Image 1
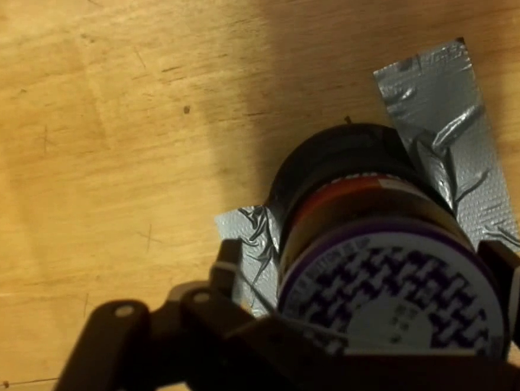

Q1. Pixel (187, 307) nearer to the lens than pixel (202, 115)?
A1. Yes

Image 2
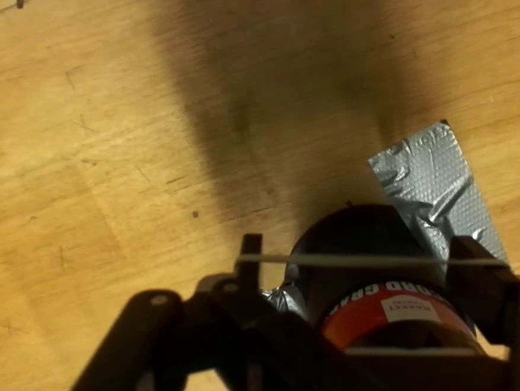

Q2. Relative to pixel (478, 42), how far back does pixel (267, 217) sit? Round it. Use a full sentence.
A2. From the viewpoint, pixel (267, 217) is farther than pixel (478, 42) by approximately 4 cm.

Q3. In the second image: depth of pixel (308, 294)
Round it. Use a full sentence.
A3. The camera sees pixel (308, 294) at a depth of 25 cm.

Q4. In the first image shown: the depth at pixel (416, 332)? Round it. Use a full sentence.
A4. Looking through the camera, pixel (416, 332) is about 13 cm away.

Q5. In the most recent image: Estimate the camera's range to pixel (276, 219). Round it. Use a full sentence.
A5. Pixel (276, 219) lies at roughly 26 cm from the camera.

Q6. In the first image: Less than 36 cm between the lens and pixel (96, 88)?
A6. Yes

